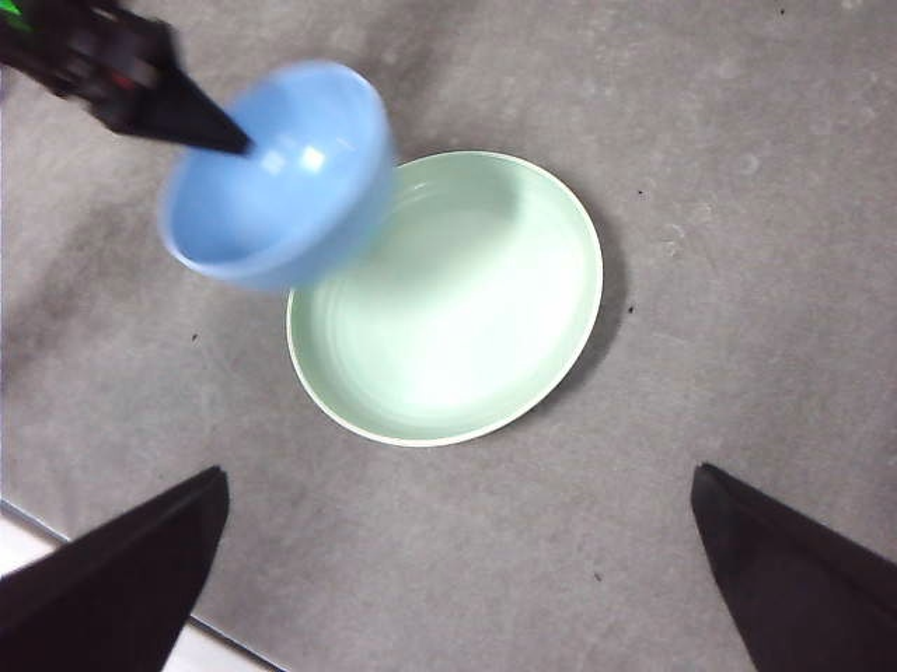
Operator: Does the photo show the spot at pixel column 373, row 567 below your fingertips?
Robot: Yes.
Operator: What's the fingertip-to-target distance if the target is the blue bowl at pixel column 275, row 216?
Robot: 32.0 cm.
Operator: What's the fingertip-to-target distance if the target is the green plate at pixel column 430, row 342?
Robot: 27.1 cm.
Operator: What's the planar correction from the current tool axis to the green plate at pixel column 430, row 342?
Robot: 1.8 cm left, 7.5 cm down.
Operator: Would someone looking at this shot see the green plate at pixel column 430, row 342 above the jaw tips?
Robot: Yes.
